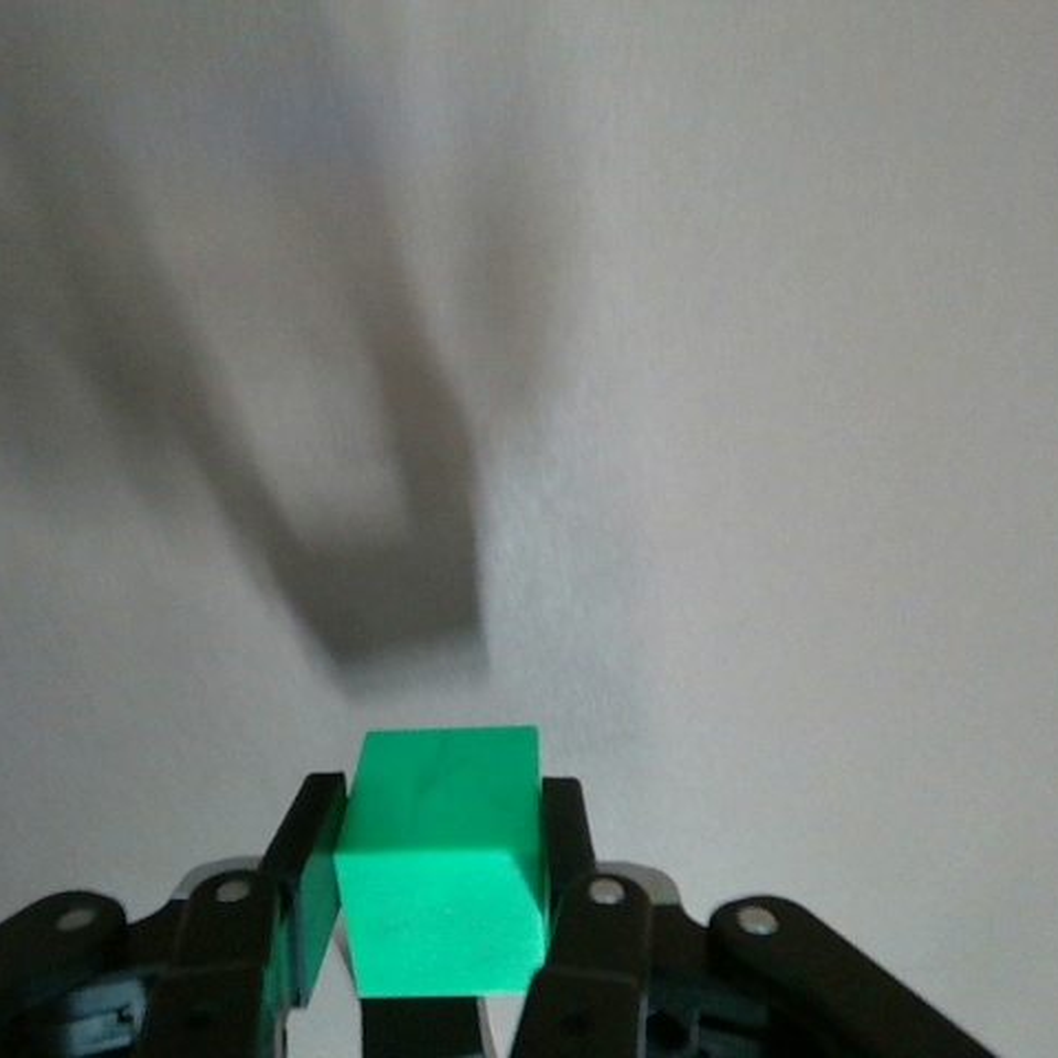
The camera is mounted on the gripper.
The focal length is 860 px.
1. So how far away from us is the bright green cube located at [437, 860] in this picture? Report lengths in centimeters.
~13.3cm
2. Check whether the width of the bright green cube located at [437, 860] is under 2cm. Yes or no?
no
